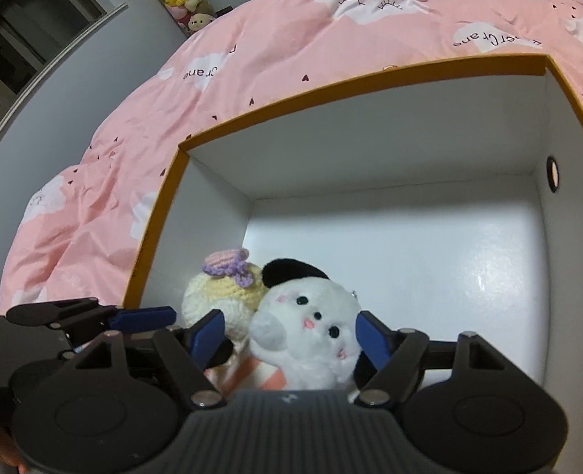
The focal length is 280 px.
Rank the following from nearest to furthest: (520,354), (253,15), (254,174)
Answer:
(520,354), (254,174), (253,15)

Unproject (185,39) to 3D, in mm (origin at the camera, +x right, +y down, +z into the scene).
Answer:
(-767, -1441, 1590)

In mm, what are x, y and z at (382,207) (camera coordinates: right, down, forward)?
(77, -26, 231)

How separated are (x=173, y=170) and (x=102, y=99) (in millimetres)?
1406

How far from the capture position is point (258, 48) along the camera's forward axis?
1.382 feet

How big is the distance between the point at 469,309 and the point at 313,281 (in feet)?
0.367

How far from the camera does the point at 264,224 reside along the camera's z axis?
297mm

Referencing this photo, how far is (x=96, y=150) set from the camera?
0.546 m

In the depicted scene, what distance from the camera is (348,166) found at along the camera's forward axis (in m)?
0.220

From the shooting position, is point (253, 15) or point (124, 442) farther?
point (253, 15)

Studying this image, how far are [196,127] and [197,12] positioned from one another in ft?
5.743

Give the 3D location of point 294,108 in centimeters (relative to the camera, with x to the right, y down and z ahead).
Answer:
(0.2, -8.3, 17.2)

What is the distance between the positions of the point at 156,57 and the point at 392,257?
74.40 inches

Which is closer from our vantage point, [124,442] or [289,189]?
[124,442]

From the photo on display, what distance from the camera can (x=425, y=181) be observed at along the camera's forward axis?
211mm

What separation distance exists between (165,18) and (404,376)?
2.207m

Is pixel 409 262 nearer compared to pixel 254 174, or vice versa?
pixel 409 262

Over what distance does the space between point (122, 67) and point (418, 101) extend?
1702 mm

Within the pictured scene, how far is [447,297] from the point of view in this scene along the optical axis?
175mm

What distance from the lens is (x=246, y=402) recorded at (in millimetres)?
51

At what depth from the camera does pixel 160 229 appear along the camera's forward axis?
22.3cm

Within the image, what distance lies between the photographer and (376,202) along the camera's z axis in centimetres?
23.5

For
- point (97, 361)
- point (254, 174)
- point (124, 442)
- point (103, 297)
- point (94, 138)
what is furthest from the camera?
point (94, 138)
